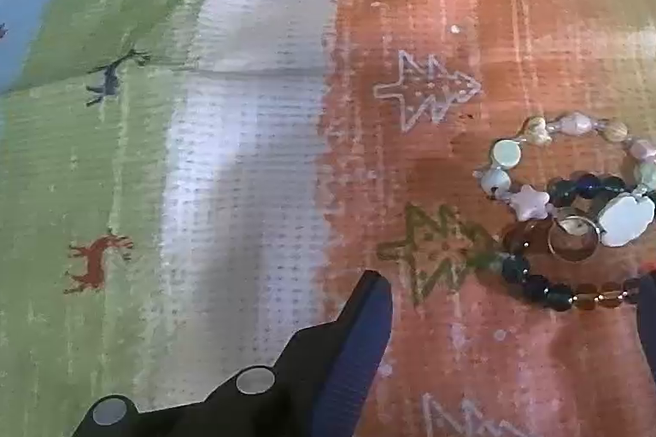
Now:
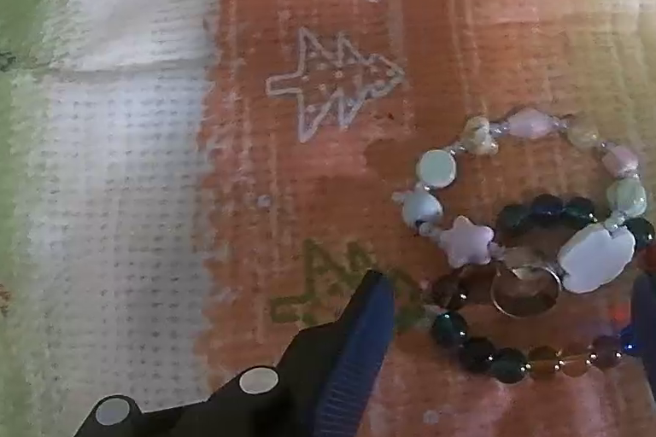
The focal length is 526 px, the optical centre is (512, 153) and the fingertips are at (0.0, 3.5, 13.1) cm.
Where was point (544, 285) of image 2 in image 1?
[586, 240]
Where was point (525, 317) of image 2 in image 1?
[573, 262]
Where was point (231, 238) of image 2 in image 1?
[346, 200]
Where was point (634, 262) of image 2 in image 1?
[654, 223]
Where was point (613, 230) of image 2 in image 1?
[638, 198]
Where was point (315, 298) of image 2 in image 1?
[413, 243]
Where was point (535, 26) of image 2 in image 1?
[579, 54]
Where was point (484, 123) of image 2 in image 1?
[541, 122]
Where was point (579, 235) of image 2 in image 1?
[613, 201]
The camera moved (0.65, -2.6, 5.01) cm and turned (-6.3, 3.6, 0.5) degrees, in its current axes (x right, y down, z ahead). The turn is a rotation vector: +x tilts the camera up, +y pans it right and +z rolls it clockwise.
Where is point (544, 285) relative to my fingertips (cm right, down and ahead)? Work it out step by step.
Match in image 1: (586, 240)
Lens distortion: small
With the camera's turn undone = (586, 240) rotated by (6.3, -3.6, -0.5) degrees = (552, 181)
Disparity in y = 181 − 285 = -104 px
Pixels from centre = 181 − 153 = 28 px
Depth = (focal length × move down − pixels from centre × move ahead) ÷ disparity = (526 × (-2.6) − 28 × 5.01) ÷ (-104) = (-1367.6 − 140.28) ÷ (-104) = -1507.88 ÷ (-104) = 14.5 cm
Right of the camera = (x − centre x) × depth ÷ focal length = (544 − 512) × 14.5 ÷ 526 = 0.9 cm
Down from the camera = (y − centre y) × depth ÷ focal length = (285 − 153) × 14.5 ÷ 526 = 3.6 cm
Offset = (right, down, depth) − fingertips = (0.9, 3.6, 14.5) − (0.0, 3.5, 13.1) = (0.9, 0.1, 1.4) cm
Between the fingers? maybe
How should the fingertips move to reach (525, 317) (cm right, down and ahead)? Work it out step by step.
Match in image 1: (573, 262)
Lens distortion: small
With the camera's turn undone = (573, 262) rotated by (6.3, -3.6, -0.5) degrees = (540, 202)
Disparity in y = 202 − 317 = -115 px
Pixels from centre = 202 − 153 = 49 px
Depth = (focal length × move down − pixels from centre × move ahead) ÷ disparity = (526 × (-2.6) − 49 × 5.01) ÷ (-115) = (-1367.6 − 245.49) ÷ (-115) = -1613.09 ÷ (-115) = 14.0 cm
Right of the camera ≈ 0.4 cm
Down from the camera ≈ 4.6 cm
Offset = (right, down, depth) − fingertips = (0.4, 4.6, 14.0) − (0.0, 3.5, 13.1) = (0.4, 1.1, 0.9) cm
Between the fingers? maybe
